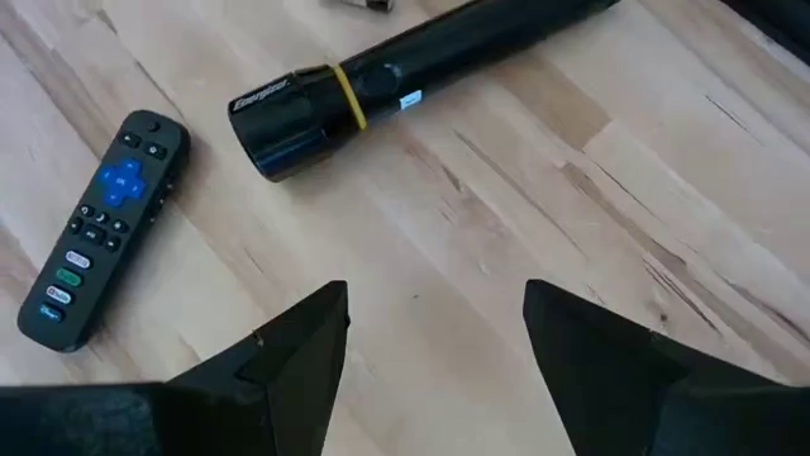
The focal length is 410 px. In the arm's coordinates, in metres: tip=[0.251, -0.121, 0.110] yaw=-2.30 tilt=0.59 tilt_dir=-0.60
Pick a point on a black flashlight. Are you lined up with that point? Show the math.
Black flashlight: pixel (301, 114)
Spot straight below the gripper: (440, 311)
Error right in the image ≈ -0.066 m
Error up in the image ≈ 0.094 m
Image right, in the arm's axes = (cos(yaw), sin(yaw)) = (cos(-2.30), sin(-2.30)) = (-0.666, -0.746)
Image up, in the arm's axes = (-sin(yaw), cos(yaw)) = (0.746, -0.666)
Move = error right × image right + error up × image up = -0.066 × (-0.666, -0.746) + 0.094 × (0.746, -0.666) = (0.114, -0.013) m
Goal = tip + move = (0.251, -0.121) + (0.114, -0.013) = (0.365, -0.134) m
Length of the move = √(0.114² + (-0.013)²) = 0.115 m
Lined up (within 0.02 m)? 0.115 ≥ 0.02, so no
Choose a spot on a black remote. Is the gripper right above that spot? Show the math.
Black remote: pixel (119, 207)
Spot straight below the gripper: (440, 311)
Error right in the image ≈ -0.176 m
Error up in the image ≈ 0.056 m
Image right, in the arm's axes = (cos(yaw), sin(yaw)) = (cos(-2.30), sin(-2.30)) = (-0.666, -0.746)
Image up, in the arm's axes = (-sin(yaw), cos(yaw)) = (0.746, -0.666)
Move = error right × image right + error up × image up = -0.176 × (-0.666, -0.746) + 0.056 × (0.746, -0.666) = (0.159, 0.094) m
Goal = tip + move = (0.251, -0.121) + (0.159, 0.094) = (0.410, -0.027) m
Length of the move = √(0.159² + 0.094²) = 0.185 m
Lined up (within 0.02 m)? 0.185 ≥ 0.02, so no
